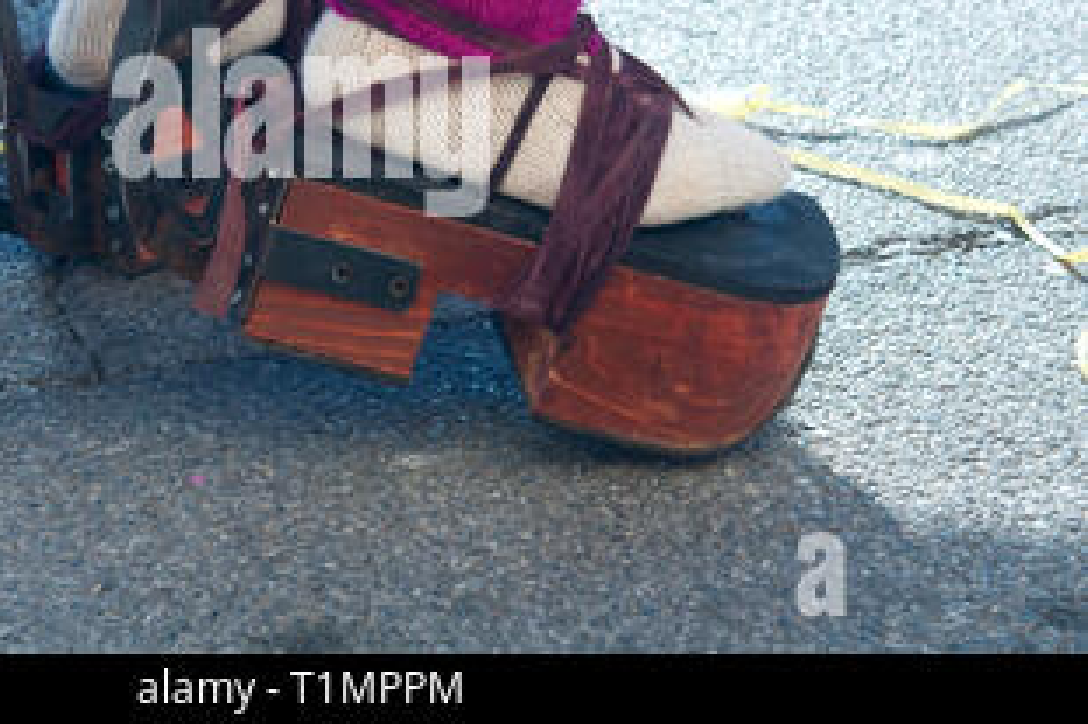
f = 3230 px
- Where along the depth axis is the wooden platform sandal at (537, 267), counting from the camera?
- approx. 1.53 m
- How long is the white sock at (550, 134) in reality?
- approx. 0.24 m
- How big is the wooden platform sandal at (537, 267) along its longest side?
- approx. 0.29 m
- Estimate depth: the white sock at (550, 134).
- approx. 1.54 m
